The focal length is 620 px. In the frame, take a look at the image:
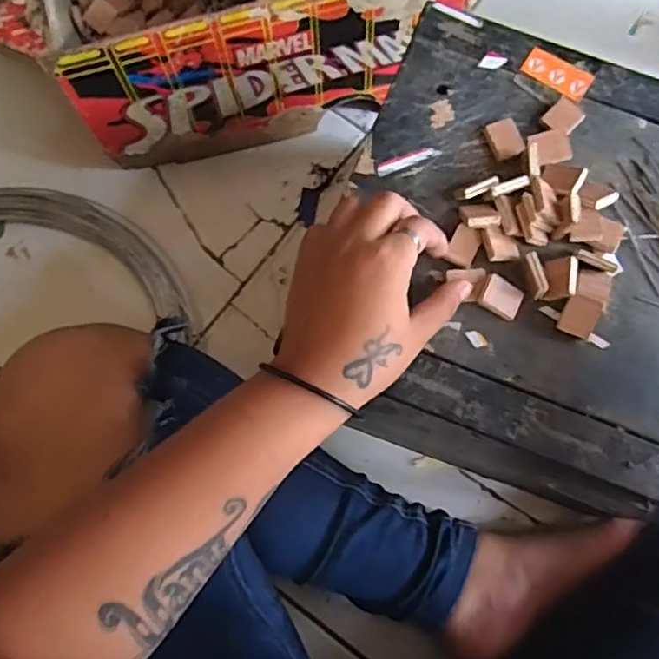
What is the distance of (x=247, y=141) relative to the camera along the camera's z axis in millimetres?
625

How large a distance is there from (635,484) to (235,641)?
271mm

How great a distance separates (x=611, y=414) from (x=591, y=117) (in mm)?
200

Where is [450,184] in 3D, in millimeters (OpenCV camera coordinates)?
(79, -94, 399)

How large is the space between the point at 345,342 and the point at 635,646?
0.309 m

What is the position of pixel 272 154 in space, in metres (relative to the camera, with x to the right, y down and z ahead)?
(-0.057, -0.179, 0.639)

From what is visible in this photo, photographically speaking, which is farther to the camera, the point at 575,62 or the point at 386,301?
the point at 575,62

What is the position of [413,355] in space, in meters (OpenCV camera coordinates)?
(0.046, 0.014, 0.333)

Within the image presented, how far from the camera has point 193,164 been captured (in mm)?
637

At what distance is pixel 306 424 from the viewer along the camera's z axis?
310 mm

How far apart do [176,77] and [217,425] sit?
13.25 inches

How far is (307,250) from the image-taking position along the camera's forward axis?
351mm

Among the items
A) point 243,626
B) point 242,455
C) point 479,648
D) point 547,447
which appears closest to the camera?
point 242,455

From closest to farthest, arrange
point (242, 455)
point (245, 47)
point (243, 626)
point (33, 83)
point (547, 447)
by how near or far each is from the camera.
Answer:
point (242, 455) → point (547, 447) → point (243, 626) → point (245, 47) → point (33, 83)

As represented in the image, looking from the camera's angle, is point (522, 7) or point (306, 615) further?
point (522, 7)

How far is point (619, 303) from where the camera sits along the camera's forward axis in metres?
0.375

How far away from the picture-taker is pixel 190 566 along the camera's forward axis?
0.297 metres

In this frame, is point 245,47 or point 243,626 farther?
point 245,47

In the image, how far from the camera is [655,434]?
0.352 meters

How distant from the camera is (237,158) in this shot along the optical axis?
639 mm

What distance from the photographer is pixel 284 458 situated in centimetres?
31.0

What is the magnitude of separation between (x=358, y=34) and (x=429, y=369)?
12.71 inches

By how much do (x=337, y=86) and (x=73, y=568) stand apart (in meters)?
0.465
